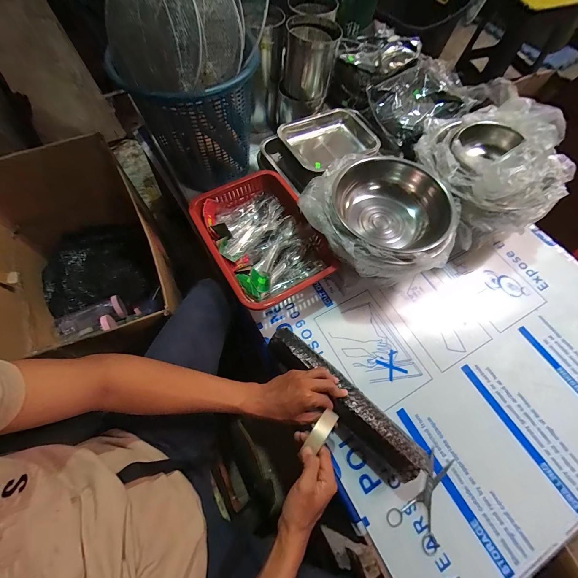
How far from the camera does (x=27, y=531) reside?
0.879 ft

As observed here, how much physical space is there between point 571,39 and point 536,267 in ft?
6.695

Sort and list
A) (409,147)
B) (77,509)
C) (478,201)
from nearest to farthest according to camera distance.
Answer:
1. (77,509)
2. (478,201)
3. (409,147)

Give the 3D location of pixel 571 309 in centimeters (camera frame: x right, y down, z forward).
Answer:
(68.4, 5.1, 68.6)

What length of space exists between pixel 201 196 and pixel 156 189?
0.838 metres

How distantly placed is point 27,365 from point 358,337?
565 millimetres

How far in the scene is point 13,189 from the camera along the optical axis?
870mm

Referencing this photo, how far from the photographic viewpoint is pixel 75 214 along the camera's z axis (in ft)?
3.279

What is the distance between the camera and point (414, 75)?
0.801m

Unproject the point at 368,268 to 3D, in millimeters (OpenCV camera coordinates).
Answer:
(166, -43, 590)

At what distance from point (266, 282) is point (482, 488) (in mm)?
587

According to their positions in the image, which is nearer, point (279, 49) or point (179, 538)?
point (179, 538)

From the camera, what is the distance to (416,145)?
0.723 m

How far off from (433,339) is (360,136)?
25.64 inches

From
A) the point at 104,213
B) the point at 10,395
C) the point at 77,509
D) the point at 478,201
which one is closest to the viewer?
the point at 10,395

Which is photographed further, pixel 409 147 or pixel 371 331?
pixel 409 147

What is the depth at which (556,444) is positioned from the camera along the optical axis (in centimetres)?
56.3

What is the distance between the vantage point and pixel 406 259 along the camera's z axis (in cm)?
56.9

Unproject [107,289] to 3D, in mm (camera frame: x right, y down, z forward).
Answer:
(-702, 1, 1095)

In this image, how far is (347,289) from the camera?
69.0cm

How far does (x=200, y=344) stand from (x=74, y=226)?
80.9 cm

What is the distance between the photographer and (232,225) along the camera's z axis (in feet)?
2.431
